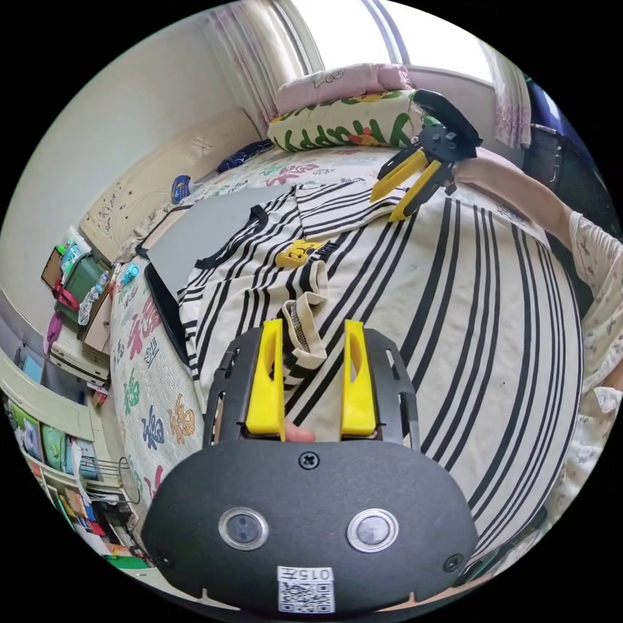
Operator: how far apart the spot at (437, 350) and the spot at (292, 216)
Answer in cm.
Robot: The distance is about 51.5 cm.
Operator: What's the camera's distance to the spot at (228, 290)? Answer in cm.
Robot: That's 41.0 cm.
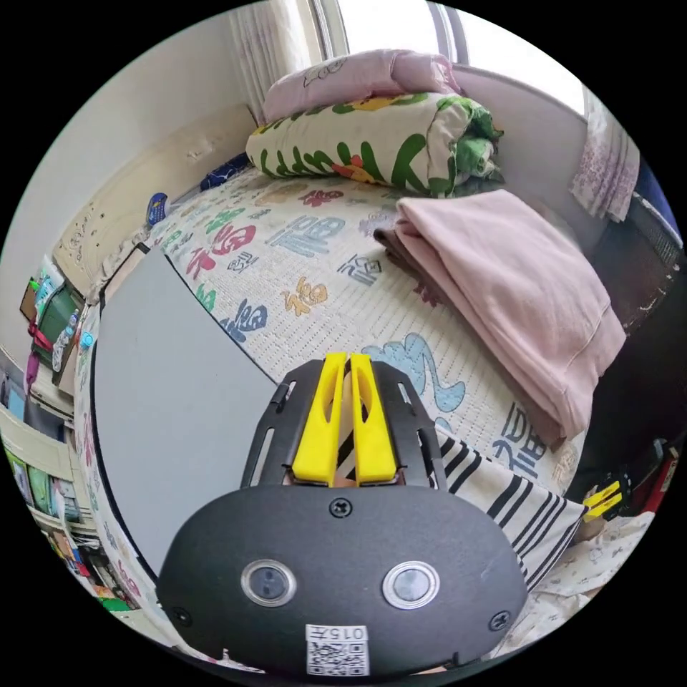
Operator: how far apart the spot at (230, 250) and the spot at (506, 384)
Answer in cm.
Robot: The distance is about 83.4 cm.
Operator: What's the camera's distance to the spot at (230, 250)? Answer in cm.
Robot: That's 56.5 cm.
